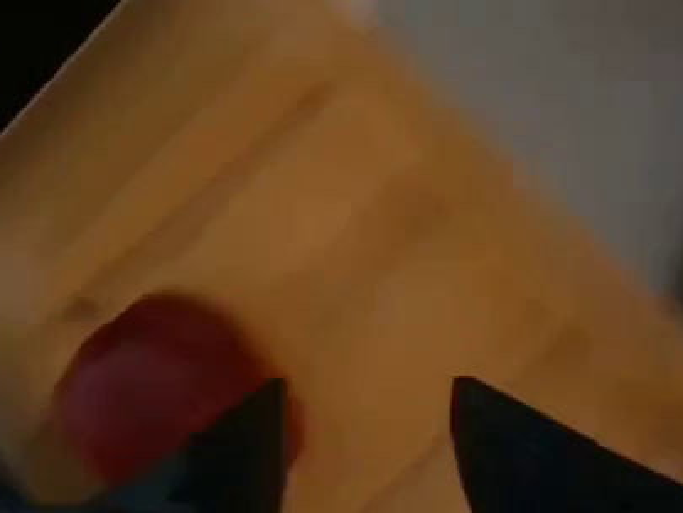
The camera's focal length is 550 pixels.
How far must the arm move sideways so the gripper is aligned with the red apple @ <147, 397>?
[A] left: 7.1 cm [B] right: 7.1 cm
A
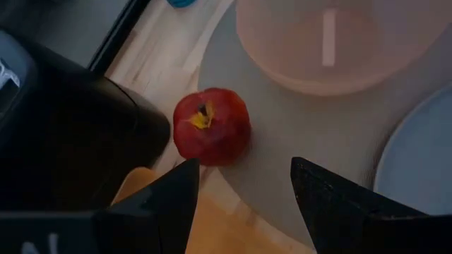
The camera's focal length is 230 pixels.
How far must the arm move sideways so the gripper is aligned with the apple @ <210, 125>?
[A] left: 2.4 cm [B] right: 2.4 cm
A
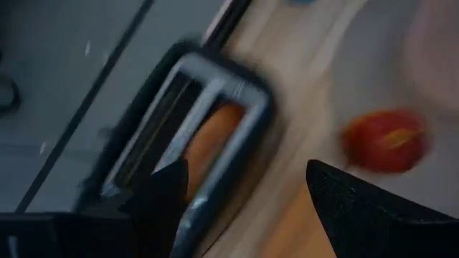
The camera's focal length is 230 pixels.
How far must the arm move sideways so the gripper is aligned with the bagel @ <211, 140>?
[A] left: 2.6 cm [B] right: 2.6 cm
A
